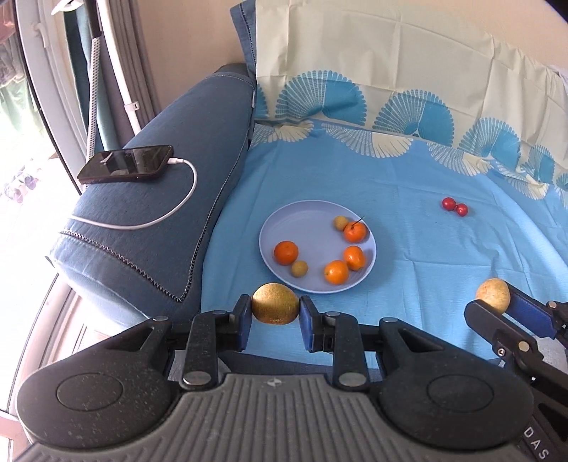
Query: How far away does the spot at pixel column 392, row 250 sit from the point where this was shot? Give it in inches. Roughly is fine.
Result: 18 in.
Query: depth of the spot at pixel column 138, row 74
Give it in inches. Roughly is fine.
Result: 30 in.
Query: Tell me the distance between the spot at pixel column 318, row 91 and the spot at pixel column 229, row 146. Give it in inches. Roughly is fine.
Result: 13 in.
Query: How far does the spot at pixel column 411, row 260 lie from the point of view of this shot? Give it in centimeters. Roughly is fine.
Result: 44 cm.
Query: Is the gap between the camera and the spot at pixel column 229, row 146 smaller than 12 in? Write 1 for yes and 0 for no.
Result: 0
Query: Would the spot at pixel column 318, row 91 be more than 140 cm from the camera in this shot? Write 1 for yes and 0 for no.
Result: 0
